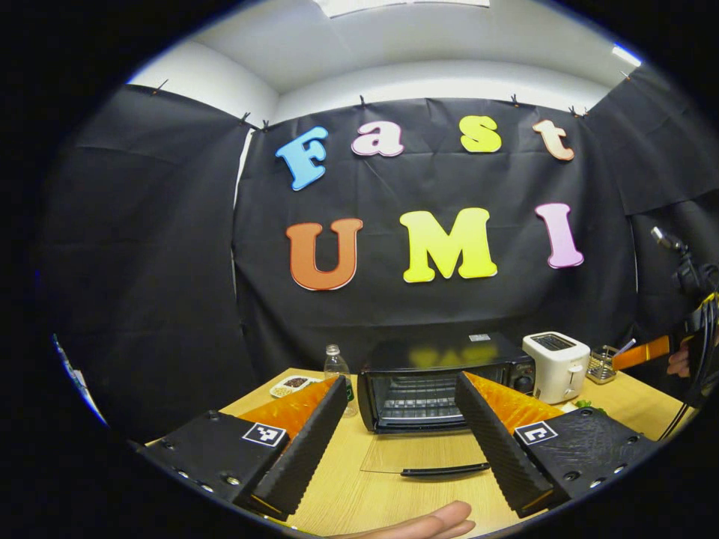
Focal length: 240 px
* **the surface at (601, 245) distance from lens (mm):** 560
* **the surface at (207, 308) camera depth (mm):** 795
* **depth of the surface at (225, 272) (mm):** 894
* **the surface at (323, 192) depth (mm):** 969
* **depth to the surface at (365, 355) (mm):** 852
* **measured depth of the surface at (563, 349) (mm):** 357
* **depth at the surface at (514, 371) (mm):** 310
* **true distance the surface at (207, 308) to the surface at (365, 355) (mm):** 657
